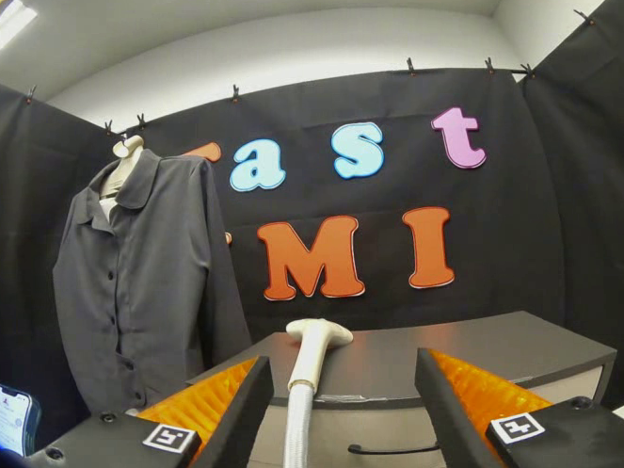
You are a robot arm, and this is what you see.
lens-to-dark grey button-up shirt at <144, 278> distance:
49cm
camera-to-grey cabinet at <483, 348> distance:
40cm
closest to lens, the point at <588, 361> or the pale mannequin bust at <125, 160>:
The point at <588, 361>
the point at <557, 330> distance from viewpoint:
39cm
lens-to-point at <321, 440> distance:
30cm
the point at <211, 142> camera distance:
140cm
